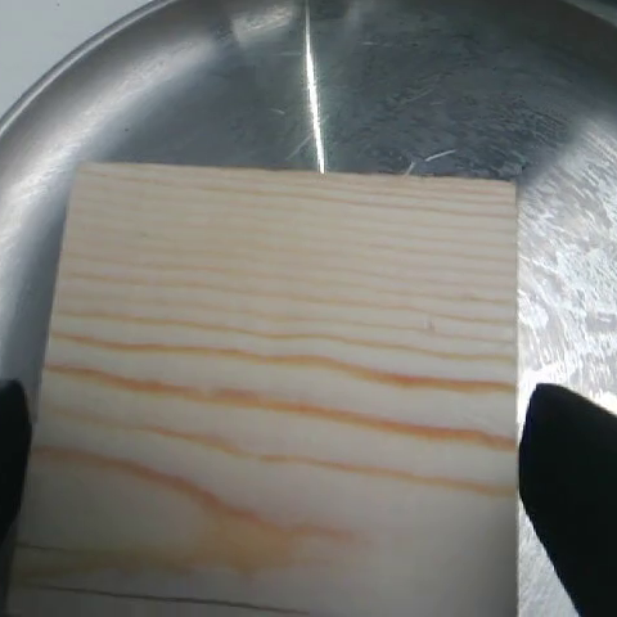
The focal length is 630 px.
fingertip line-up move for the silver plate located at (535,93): 3.3 inches to the right and 2.3 inches up.
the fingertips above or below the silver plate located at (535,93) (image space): Below.
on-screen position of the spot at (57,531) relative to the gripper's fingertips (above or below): Below.
